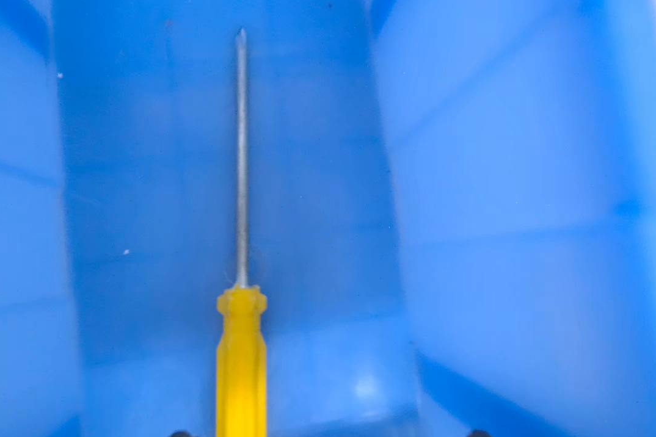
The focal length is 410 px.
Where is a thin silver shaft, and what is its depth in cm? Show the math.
Pixel: (239, 42)
Endpoints: (242, 29), (242, 287)
Size in the image = 287 - 29 = 258 px
Real size ~ 9.7 cm
Distance = focal length * real size / size in the image = 410 * 9.7 / 258 = 15.4 cm
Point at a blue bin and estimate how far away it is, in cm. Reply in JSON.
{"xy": [3, 1], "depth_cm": 13.1}
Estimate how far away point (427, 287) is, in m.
0.147
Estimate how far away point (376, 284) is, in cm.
16.7
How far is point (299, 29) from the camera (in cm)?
17.2
